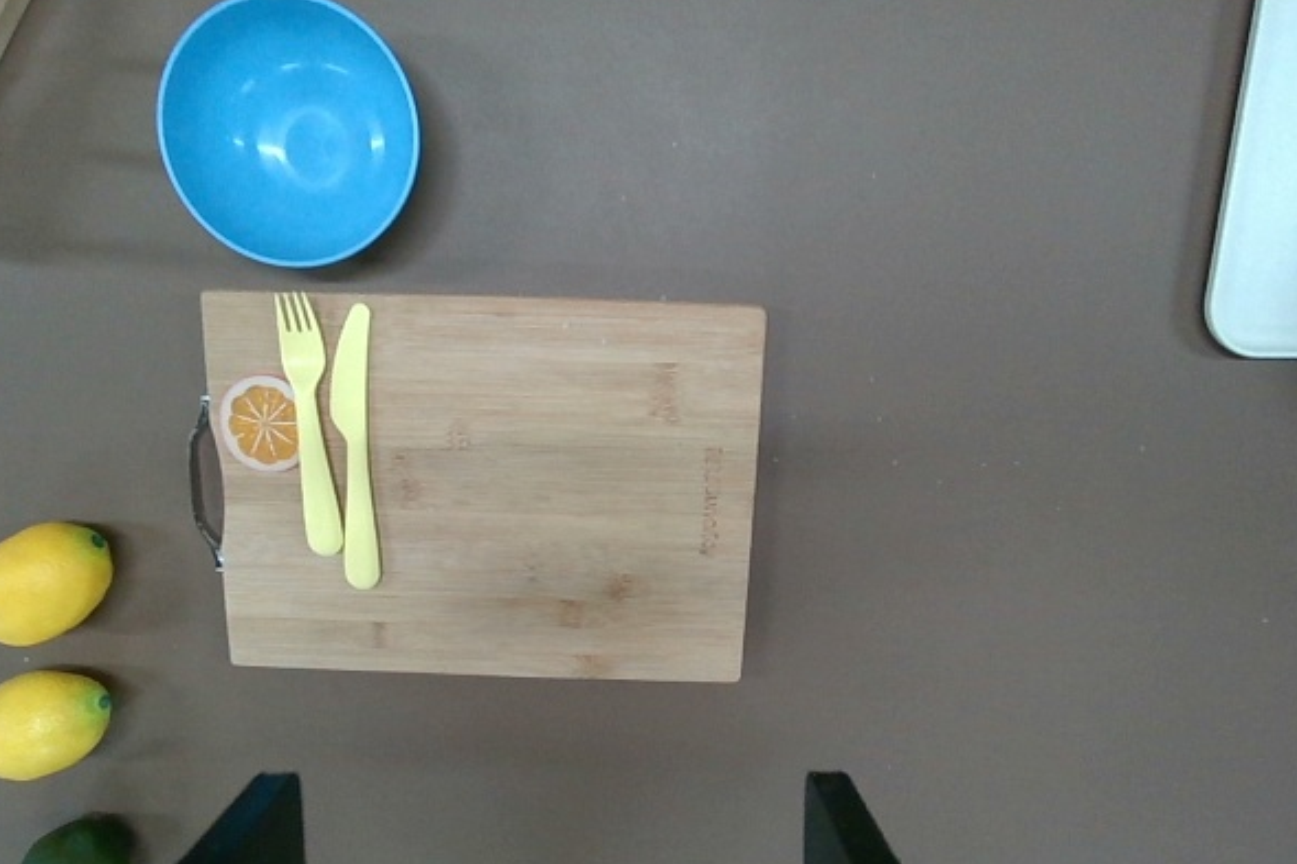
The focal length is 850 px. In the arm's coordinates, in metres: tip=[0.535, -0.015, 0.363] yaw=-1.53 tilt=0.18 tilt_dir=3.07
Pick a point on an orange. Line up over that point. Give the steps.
Orange: pixel (258, 427)
Where the gripper would land: (602, 417)
Error right in the picture ≈ -0.204 m
Error up in the picture ≈ -0.002 m
Picture right, in the arm's axes = (cos(yaw), sin(yaw)) = (cos(-1.53), sin(-1.53)) = (0.041, -0.999)
Picture up, in the arm's axes = (-sin(yaw), cos(yaw)) = (0.999, 0.041)
Move = error right × picture right + error up × picture up = -0.204 × (0.041, -0.999) + (-0.002) × (0.999, 0.041) = (-0.010, 0.204) m
Goal = tip + move = (0.535, -0.015) + (-0.010, 0.204) = (0.525, 0.189) m
Length of the move = √((-0.010)² + 0.204²) = 0.204 m
Already lined up (within 0.02 m)? 0.204 ≥ 0.02, so no
